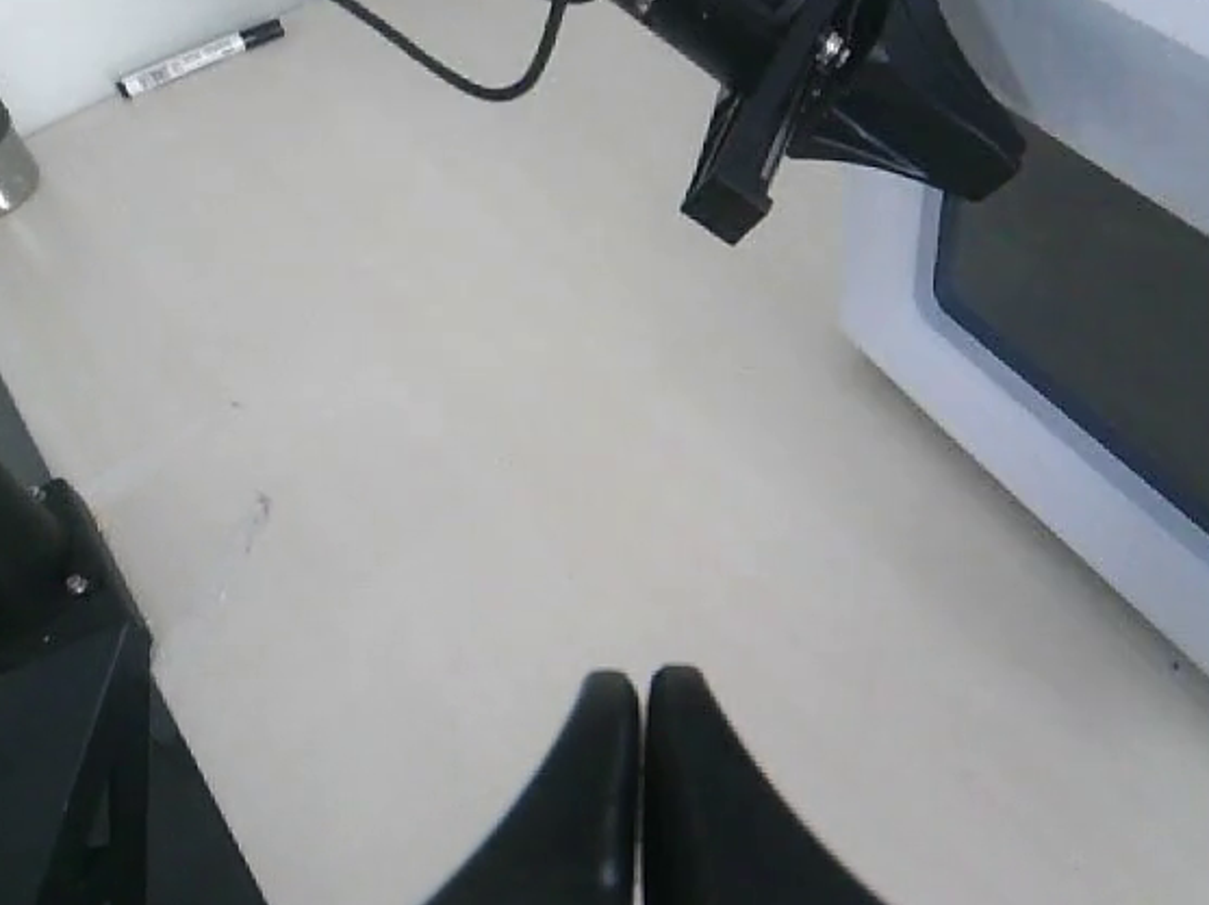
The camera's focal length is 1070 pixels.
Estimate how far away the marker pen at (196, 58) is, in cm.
85.1
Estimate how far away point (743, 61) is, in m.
0.323
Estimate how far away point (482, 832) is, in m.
0.457
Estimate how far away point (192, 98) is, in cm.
85.5
